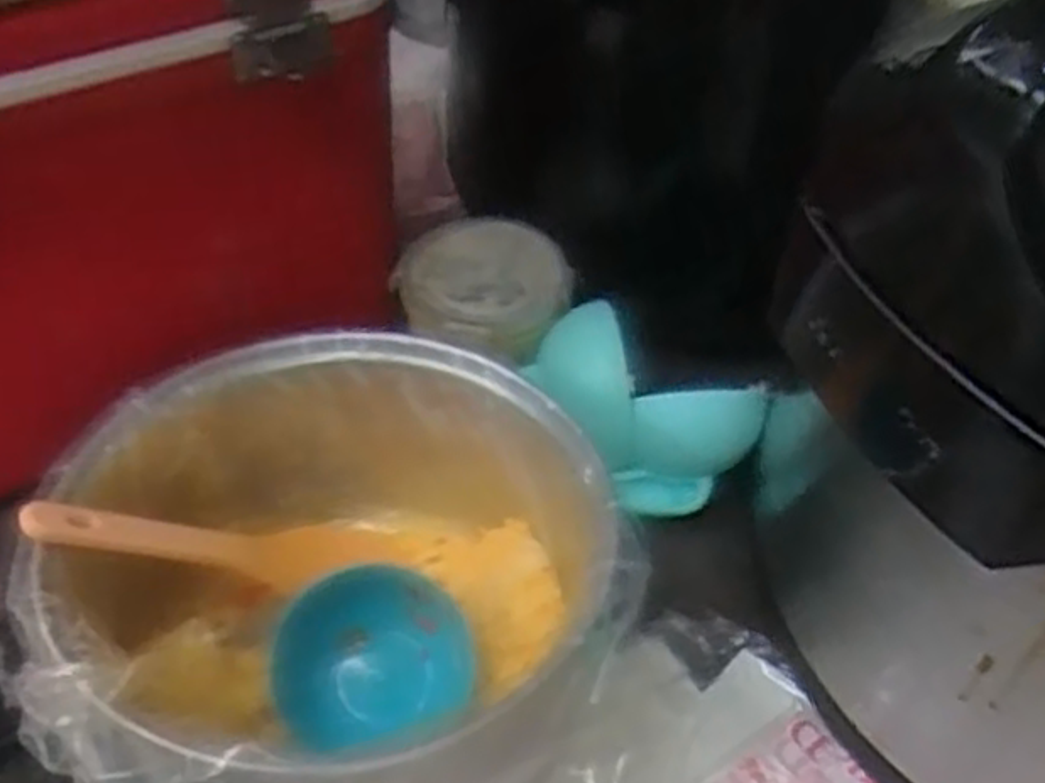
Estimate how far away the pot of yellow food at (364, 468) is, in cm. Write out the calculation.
Edge pixels: (21, 545), (616, 541)
Actual size ≈ 26.6 cm
Apparent size = √((616 - 21)² + (545 - 541)²) = 595 px
Focal length ≈ 1090 px
Distance from the camera = focal length · actual size / apparent size = 1090 · 26.6 / 595 = 48.7 cm
